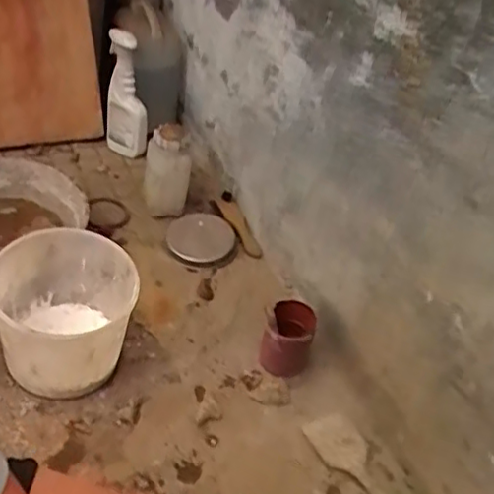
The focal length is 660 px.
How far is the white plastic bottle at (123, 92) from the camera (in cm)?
145.4
